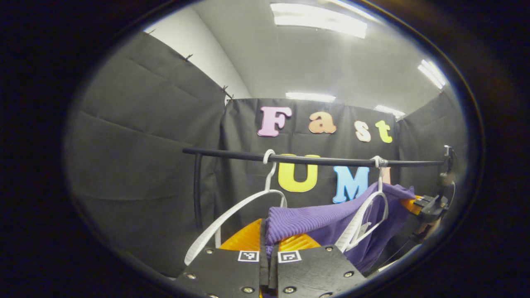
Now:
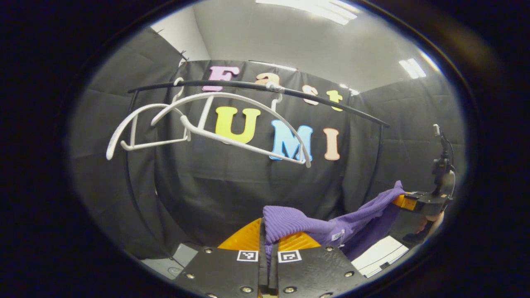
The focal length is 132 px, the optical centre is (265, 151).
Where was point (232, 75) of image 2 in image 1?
[286, 117]
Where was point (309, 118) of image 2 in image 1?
[365, 155]
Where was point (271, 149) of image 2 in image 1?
[334, 194]
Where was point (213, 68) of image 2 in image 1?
[263, 108]
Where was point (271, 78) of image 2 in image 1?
[324, 118]
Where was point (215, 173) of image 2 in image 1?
hidden
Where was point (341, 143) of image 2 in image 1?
[391, 175]
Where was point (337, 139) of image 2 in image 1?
[390, 173]
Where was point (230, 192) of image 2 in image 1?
hidden
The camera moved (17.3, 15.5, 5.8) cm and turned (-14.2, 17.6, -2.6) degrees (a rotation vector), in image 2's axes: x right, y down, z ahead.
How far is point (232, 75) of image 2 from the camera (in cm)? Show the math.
Same point in image 1: (286, 117)
Lens distortion: too large to triangulate
Estimated depth: about 99.6 cm
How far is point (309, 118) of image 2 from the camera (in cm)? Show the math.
Same point in image 1: (365, 155)
Lens distortion: too large to triangulate
Estimated depth: about 105.0 cm
